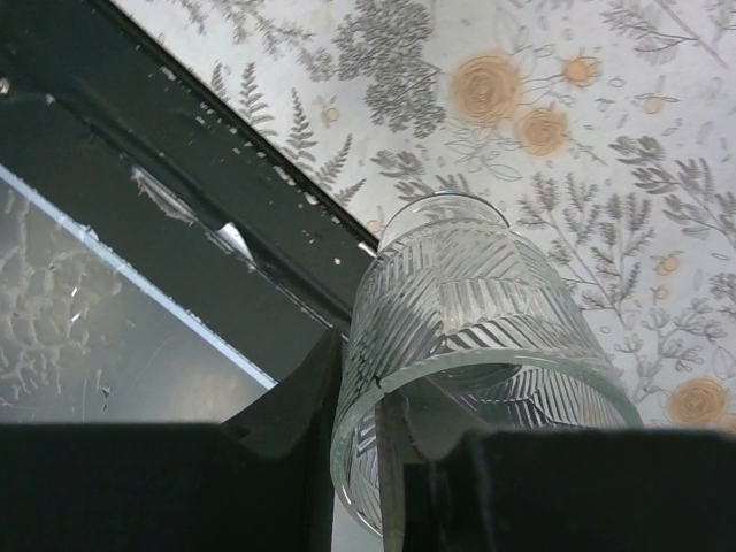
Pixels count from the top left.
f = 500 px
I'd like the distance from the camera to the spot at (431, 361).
about 10.4 centimeters
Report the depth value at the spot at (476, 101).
about 29.5 centimeters
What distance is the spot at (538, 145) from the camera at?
about 30.0 centimeters
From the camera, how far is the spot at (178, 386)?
about 36.4 centimeters
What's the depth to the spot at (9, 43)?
about 29.9 centimeters
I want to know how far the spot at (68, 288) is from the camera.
about 34.5 centimeters
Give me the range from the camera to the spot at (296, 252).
about 32.9 centimeters
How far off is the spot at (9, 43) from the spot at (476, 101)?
about 28.5 centimeters
